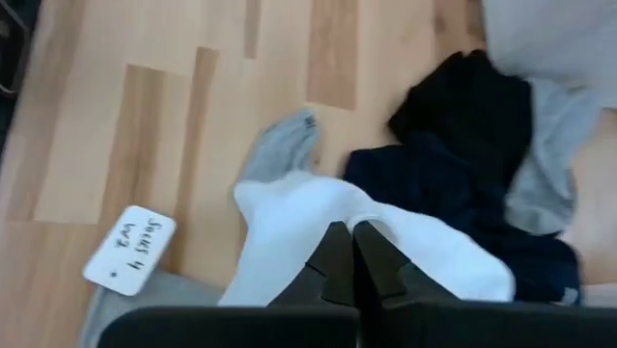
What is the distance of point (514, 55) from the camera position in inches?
13.05

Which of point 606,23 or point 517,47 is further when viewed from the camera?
point 517,47

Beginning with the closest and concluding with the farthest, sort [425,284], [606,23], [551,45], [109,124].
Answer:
[425,284] → [109,124] → [606,23] → [551,45]

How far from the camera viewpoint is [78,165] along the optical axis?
0.682ft

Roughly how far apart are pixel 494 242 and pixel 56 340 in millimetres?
280

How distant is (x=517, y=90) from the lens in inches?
11.85

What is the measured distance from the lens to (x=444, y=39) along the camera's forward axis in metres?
0.346

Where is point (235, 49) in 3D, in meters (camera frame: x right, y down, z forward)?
(-0.056, -0.097, 0.262)

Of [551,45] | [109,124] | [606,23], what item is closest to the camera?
[109,124]

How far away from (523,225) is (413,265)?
0.944 ft

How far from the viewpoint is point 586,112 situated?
0.971 ft

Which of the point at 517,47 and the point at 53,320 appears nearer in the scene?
the point at 53,320

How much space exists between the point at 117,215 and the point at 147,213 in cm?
1.8

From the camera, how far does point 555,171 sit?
29.6cm

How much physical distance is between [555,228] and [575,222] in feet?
0.296

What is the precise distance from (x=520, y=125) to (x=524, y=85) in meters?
0.038

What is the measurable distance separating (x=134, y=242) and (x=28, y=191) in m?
0.067

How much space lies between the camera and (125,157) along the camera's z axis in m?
0.218

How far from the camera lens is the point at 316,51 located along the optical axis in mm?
288

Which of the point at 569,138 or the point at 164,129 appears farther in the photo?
the point at 569,138

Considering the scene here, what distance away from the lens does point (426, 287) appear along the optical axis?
0.064 m

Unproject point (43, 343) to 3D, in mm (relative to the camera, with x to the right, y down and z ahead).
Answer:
(-148, 94, 184)

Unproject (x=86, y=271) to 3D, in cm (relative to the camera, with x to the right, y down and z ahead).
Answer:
(-12.8, 5.6, 19.0)
